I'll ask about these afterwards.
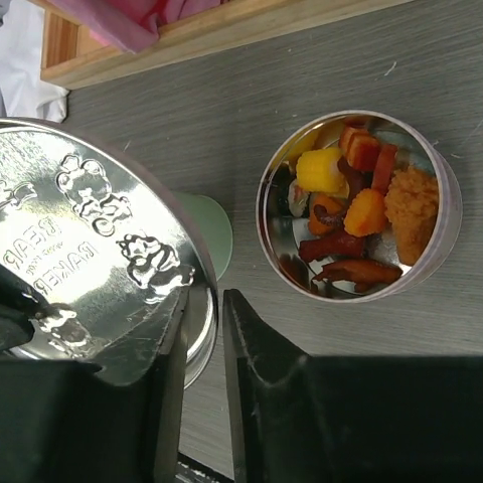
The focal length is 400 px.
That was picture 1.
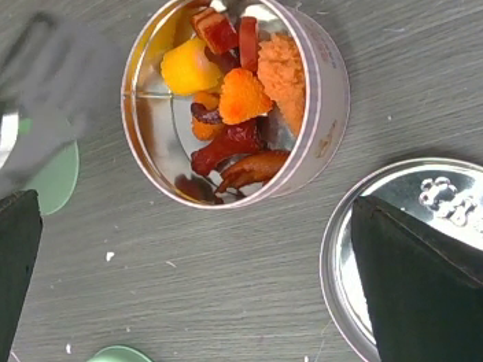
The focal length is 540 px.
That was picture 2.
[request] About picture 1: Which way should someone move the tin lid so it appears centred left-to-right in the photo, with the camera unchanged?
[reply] right
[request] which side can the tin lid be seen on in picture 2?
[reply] right
